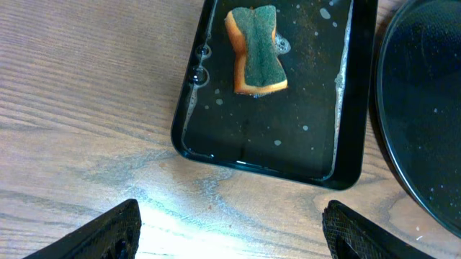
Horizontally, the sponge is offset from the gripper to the right.
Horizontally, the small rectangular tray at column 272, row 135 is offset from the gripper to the right.
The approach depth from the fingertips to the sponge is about 16.6 cm.
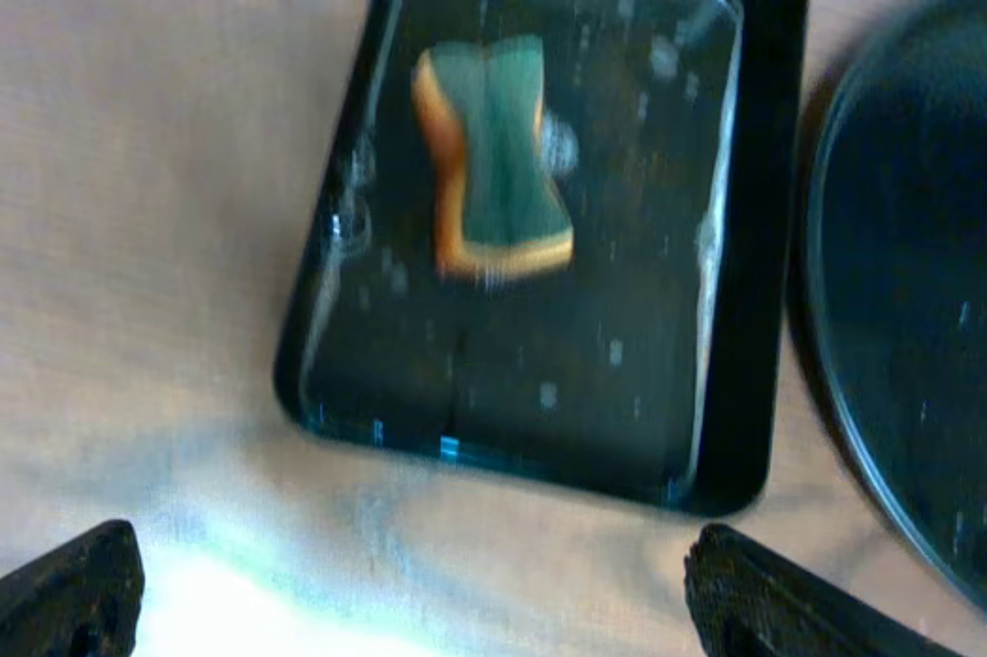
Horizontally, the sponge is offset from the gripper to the right.
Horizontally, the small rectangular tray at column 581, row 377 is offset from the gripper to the right.
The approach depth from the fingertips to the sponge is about 16.4 cm.
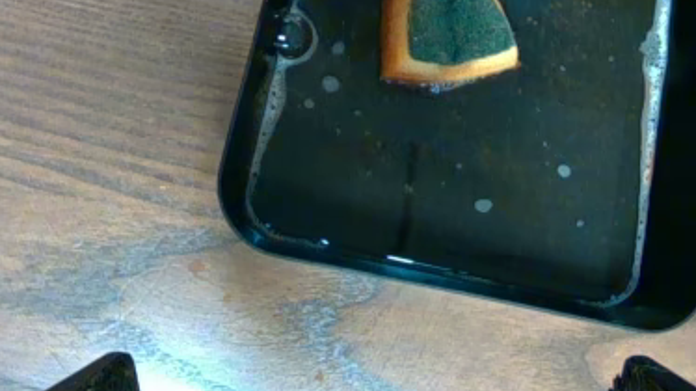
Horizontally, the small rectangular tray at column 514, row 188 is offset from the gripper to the right.
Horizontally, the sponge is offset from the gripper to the right.
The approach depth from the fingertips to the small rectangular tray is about 15.9 cm.
